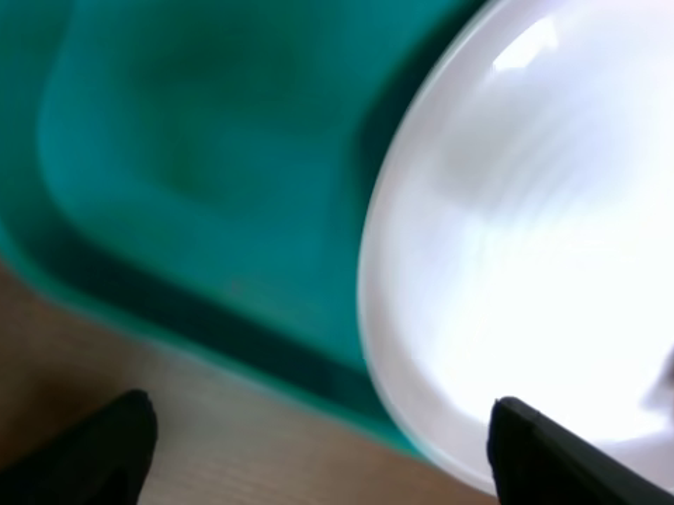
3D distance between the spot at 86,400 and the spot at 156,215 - 8.0 cm
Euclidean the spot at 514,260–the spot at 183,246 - 10.6 cm
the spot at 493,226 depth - 14.3 cm
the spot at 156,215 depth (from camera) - 13.9 cm
